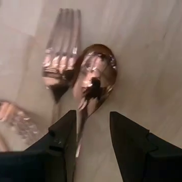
Only counting the approach direction, the spoon @ column 94, row 76 is forward of the fingertip plane by 3.0 centimetres.
The z-distance from the camera to the fork @ column 62, row 55 is 13.7 centimetres.
In the wrist view, the vertical jog that puts the tool tip in line with the fork @ column 62, row 55 is 3.7 centimetres up.
In the gripper frame, the vertical correction needed to align with the spoon @ column 94, row 76 is 2.3 centimetres up.
In this image, the fork @ column 62, row 55 sits on the gripper's left.
